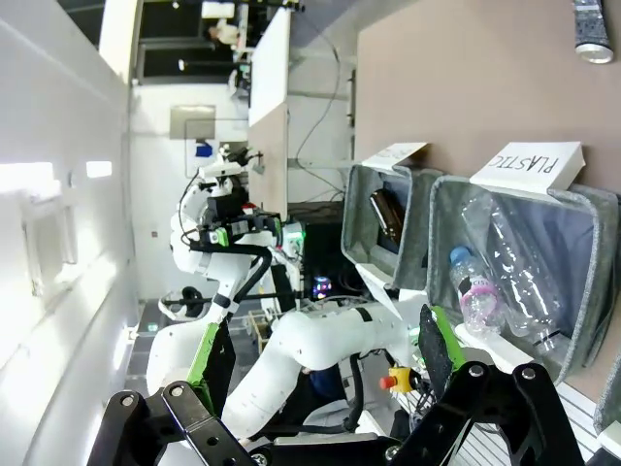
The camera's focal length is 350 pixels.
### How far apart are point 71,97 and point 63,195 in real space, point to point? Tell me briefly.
That's roughly 103 cm.

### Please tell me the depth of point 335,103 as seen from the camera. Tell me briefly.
It's roughly 231 cm from the lens.

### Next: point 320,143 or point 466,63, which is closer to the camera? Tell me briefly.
Going with point 466,63.

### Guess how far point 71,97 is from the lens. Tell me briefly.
Its depth is about 281 cm.

